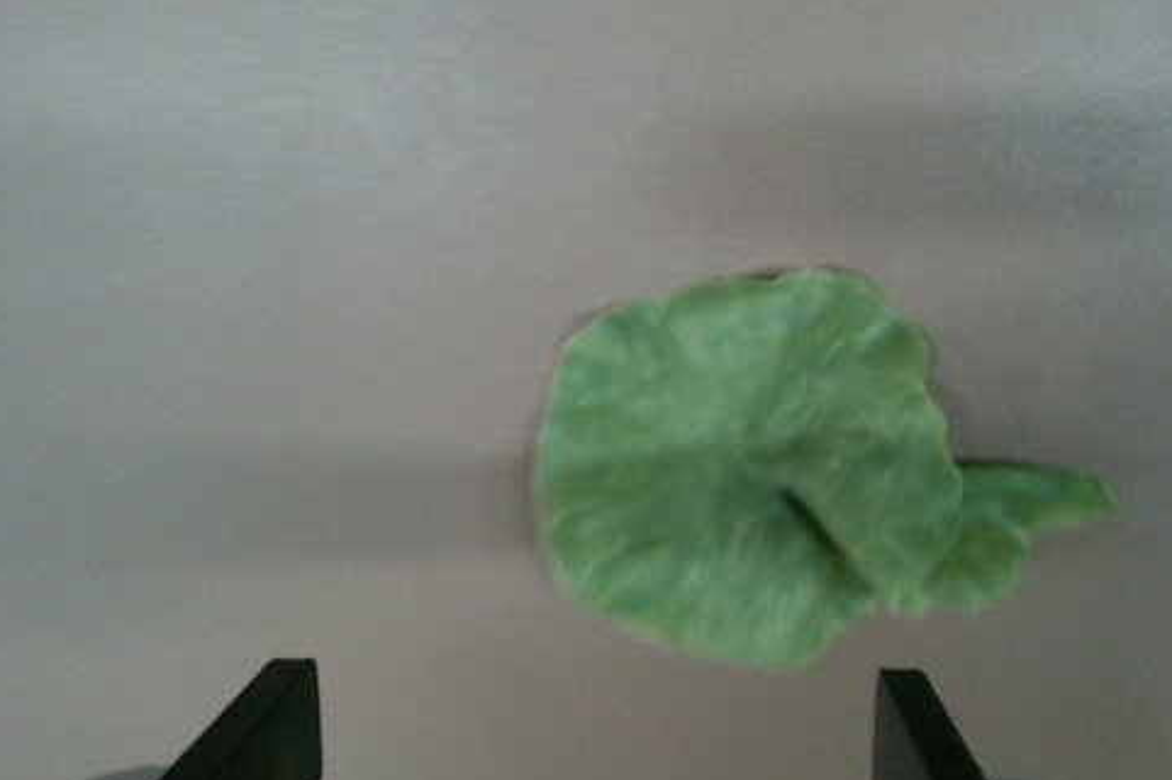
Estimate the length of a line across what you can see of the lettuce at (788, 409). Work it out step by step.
True size ≈ 10.0 cm
Opposite edges: (744, 277), (857, 614)
Apparent size = √((857 - 744)² + (614 - 277)²) = 355 px
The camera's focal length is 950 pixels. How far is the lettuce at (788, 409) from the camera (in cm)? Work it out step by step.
Distance from the camera = focal length × true size / apparent size = 950 × 10.0 / 355 = 26.8 cm
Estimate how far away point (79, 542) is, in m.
0.270
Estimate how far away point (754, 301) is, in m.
0.248
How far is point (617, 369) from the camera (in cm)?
25.3
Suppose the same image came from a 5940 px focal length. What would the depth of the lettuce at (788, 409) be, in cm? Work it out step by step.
Distance from the camera = focal length × true size / apparent size = 5940 × 10.0 / 355 = 167.3 cm
